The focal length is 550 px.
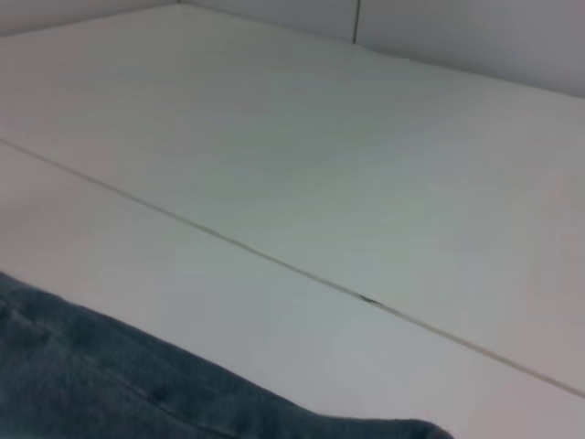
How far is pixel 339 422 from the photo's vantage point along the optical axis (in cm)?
28.1

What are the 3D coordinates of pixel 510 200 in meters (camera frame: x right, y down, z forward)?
(0.194, -0.018, 0.511)

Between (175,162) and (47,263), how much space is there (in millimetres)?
180

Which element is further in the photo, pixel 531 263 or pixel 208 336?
pixel 531 263

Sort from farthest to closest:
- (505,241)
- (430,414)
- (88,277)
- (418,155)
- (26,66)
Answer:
(26,66), (418,155), (505,241), (88,277), (430,414)

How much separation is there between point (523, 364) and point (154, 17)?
0.918 metres

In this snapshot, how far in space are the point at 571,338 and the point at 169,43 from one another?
0.752 metres

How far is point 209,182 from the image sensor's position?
50.4cm

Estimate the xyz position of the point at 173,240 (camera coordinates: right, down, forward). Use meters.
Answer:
(-0.095, 0.015, 0.419)

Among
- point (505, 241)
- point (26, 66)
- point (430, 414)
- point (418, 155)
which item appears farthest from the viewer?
point (26, 66)

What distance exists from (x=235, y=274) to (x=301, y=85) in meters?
0.438

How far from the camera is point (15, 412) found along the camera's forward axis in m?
0.275

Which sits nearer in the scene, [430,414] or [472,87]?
[430,414]

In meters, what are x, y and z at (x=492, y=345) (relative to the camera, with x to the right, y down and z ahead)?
(0.120, 0.077, 0.345)

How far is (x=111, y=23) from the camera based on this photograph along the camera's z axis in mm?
968

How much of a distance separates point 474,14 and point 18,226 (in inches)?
27.45

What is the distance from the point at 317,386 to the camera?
30.7 cm

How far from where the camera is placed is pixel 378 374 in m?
0.318

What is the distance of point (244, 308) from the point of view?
35.8 centimetres

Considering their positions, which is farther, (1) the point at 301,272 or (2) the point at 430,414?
(1) the point at 301,272

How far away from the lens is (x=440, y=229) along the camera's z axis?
1.511 ft

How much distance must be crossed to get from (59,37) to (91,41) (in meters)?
0.050

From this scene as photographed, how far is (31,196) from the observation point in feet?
1.519
